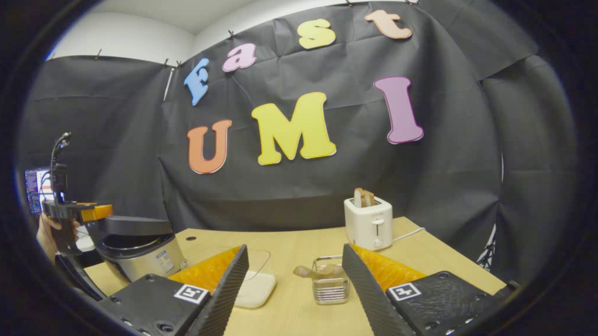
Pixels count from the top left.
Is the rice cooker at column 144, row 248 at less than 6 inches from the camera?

no

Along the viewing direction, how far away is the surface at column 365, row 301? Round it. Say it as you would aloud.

three inches

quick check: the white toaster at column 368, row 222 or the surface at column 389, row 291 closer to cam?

the surface at column 389, row 291

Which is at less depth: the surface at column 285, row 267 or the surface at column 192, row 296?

the surface at column 192, row 296

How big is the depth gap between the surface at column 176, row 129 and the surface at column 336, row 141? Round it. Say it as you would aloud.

eleven inches

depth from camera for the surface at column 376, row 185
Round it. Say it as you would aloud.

twenty-eight inches

